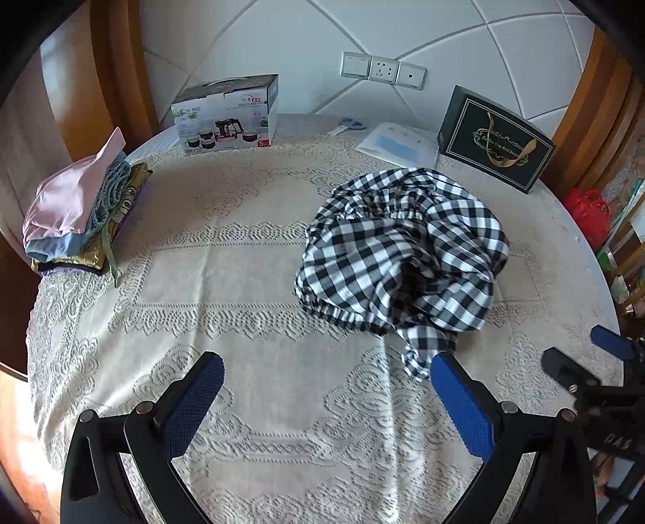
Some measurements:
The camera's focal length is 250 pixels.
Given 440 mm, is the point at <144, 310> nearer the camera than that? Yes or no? Yes
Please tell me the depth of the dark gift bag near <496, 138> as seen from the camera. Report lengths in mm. 380 mm.
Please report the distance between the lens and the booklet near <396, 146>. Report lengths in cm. 45.4 cm, roughly.
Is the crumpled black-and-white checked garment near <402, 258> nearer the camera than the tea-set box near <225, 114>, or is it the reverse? The crumpled black-and-white checked garment is the nearer one.
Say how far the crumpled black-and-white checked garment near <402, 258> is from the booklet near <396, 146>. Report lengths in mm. About 389 mm.
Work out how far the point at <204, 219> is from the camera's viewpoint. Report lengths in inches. It's roughly 12.9 in from the lens.
